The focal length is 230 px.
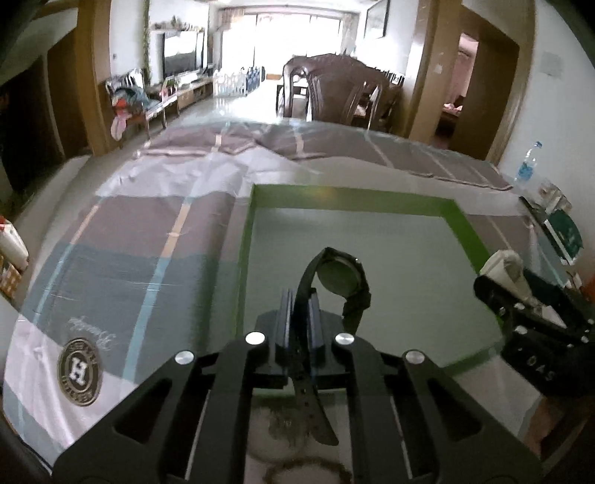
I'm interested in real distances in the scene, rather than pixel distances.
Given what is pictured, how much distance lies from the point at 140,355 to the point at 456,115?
5.207 metres

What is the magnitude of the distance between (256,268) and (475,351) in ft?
0.891

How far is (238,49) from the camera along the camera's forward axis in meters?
3.848

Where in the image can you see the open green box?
(243, 253)

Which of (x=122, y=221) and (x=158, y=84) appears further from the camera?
(x=158, y=84)

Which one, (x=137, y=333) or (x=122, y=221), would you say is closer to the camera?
(x=137, y=333)

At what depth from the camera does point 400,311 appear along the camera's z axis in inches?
8.52

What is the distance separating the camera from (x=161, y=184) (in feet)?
1.141

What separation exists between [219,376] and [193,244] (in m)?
0.232

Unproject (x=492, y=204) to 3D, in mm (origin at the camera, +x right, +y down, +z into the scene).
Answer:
(489, -79, 414)

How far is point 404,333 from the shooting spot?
7.86 inches

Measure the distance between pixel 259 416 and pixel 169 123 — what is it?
3.547 meters

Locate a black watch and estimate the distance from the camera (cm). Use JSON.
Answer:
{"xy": [340, 277], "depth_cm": 14.2}

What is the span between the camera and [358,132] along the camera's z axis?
23.60 inches

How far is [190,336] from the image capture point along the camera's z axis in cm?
18.4

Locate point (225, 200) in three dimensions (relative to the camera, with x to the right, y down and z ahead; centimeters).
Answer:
(-10.6, -5.2, 32.1)

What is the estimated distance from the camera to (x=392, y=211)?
0.279 meters

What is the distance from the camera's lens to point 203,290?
0.221 metres

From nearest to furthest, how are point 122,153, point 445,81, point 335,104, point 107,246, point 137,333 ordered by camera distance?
1. point 137,333
2. point 107,246
3. point 335,104
4. point 445,81
5. point 122,153

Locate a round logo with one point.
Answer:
(79, 372)
